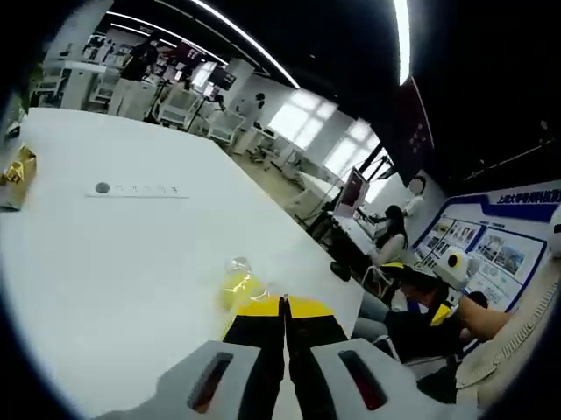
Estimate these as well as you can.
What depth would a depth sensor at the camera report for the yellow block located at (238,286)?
0.292 m.

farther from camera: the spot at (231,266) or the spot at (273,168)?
The spot at (273,168).

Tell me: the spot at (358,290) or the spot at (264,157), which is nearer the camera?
The spot at (358,290).

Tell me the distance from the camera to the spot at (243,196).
0.695 m.

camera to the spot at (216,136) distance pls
2.633 m.

